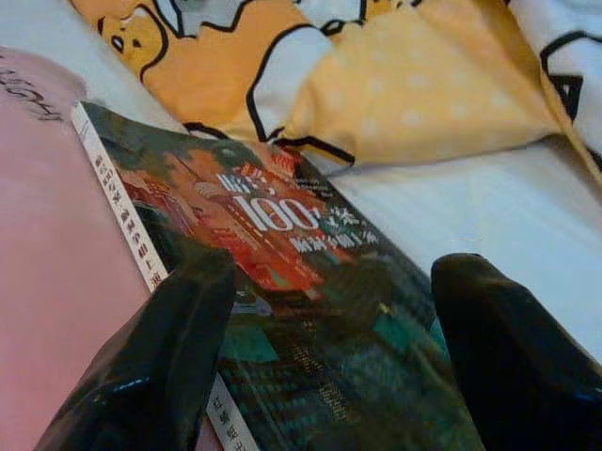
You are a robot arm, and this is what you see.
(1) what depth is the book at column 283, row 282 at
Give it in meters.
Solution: 0.148 m
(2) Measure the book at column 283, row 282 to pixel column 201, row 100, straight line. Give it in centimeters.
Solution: 18.8 cm
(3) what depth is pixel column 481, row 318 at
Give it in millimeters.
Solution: 76 mm
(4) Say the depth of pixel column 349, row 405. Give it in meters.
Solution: 0.119 m
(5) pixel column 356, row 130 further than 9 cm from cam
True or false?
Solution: true
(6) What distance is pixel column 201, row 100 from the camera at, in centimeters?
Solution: 28.1 cm
